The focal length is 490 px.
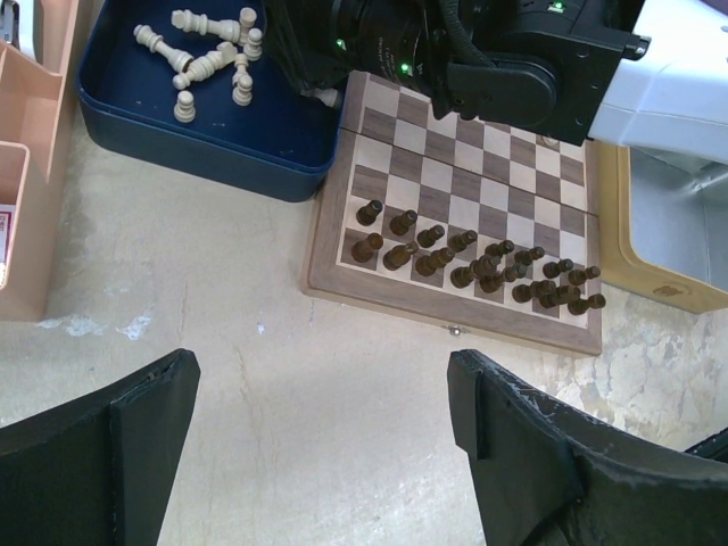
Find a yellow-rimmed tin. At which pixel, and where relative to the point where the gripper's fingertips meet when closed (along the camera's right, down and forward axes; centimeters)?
[684, 215], offset (39.7, -9.6, 44.7)

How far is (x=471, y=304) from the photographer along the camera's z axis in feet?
1.38

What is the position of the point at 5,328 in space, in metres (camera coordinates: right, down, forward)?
(-0.236, 0.036, 0.312)

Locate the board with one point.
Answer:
(503, 171)

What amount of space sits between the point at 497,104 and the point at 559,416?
0.20 m

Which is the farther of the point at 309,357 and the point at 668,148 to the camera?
the point at 309,357

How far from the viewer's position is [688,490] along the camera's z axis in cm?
4.9

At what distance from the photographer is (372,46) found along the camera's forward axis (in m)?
0.29

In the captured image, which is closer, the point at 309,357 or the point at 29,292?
the point at 29,292

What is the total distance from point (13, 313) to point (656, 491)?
1.126 feet

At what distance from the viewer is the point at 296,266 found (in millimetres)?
398

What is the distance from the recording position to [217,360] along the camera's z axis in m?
0.36

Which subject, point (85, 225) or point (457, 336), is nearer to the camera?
point (85, 225)

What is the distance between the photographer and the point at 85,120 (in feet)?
1.11

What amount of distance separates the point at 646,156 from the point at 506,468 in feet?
2.01

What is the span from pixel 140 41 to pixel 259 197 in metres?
0.16

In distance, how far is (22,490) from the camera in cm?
6.6

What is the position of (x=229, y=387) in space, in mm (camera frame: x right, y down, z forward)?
(-99, 84, 354)

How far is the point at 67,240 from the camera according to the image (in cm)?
34.0
